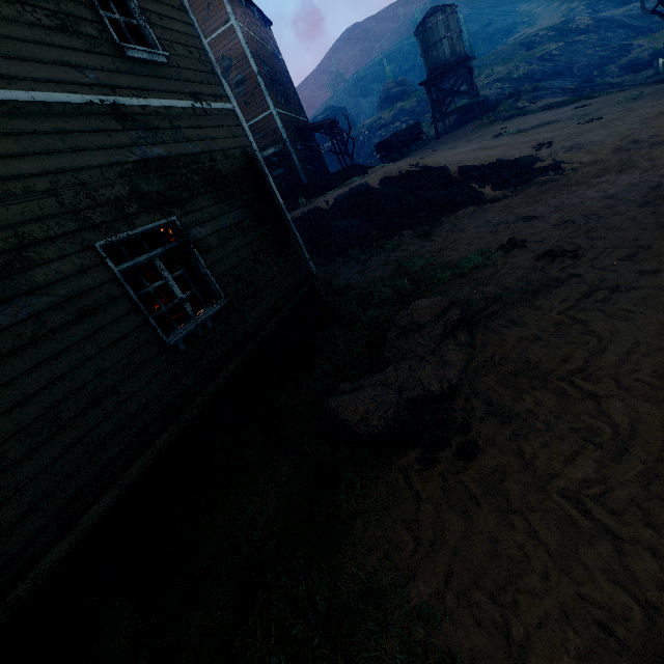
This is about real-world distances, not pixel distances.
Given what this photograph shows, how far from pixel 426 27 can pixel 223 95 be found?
20094 mm

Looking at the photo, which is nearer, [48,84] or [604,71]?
[48,84]

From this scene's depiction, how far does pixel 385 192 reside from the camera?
43.0 feet

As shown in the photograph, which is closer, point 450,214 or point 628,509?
point 628,509

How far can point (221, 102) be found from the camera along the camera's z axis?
677 centimetres

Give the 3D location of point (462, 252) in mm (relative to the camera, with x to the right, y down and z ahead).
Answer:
(3266, -1991, 8328)

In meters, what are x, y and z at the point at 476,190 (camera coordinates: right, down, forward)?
(4.96, -4.86, 11.38)

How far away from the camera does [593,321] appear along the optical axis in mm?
4141

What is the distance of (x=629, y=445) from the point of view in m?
2.71

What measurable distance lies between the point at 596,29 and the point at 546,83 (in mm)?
12459

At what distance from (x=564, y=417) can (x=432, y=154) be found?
57.8 ft

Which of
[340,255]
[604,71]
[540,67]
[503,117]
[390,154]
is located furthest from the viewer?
[540,67]

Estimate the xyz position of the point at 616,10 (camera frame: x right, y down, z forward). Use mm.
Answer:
(28388, -32008, 33094)

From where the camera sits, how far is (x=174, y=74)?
229 inches

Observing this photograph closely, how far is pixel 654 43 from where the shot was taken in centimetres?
2623

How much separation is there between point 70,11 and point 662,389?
26.7ft

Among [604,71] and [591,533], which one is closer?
[591,533]

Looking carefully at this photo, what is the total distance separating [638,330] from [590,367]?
799 millimetres

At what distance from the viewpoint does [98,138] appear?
4367 mm

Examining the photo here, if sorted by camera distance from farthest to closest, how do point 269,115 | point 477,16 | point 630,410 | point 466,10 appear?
1. point 466,10
2. point 477,16
3. point 269,115
4. point 630,410

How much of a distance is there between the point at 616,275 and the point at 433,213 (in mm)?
7883

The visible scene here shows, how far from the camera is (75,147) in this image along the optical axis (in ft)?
13.4

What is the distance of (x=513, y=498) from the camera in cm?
273
